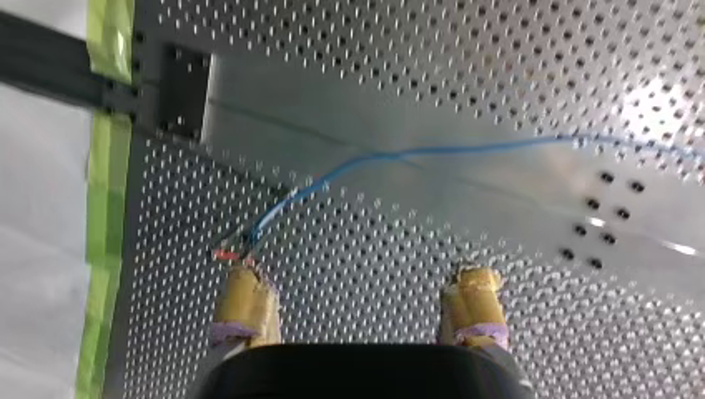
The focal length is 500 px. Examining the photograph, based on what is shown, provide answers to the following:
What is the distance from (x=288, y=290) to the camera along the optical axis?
612mm

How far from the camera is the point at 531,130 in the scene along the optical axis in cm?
49.0

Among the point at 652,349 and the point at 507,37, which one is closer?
the point at 507,37

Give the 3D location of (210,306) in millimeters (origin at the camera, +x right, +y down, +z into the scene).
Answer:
(-185, 120, 644)

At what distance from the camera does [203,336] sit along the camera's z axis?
2.182 ft

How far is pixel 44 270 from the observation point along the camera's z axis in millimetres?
680

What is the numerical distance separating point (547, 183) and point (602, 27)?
0.491ft

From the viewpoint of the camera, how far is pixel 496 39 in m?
0.468

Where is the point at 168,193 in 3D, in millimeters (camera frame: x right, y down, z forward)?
(-220, -24, 594)

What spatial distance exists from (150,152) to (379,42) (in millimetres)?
292

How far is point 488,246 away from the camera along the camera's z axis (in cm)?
54.2

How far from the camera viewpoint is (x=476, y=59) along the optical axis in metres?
0.475

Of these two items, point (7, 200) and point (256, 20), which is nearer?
point (256, 20)

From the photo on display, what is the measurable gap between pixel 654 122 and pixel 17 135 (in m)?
0.703

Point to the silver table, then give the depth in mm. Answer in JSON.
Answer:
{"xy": [466, 75], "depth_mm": 482}

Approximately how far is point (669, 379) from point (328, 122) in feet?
1.547

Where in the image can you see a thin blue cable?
(399,153)

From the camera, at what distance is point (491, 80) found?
1.573ft

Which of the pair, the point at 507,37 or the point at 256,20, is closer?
the point at 507,37
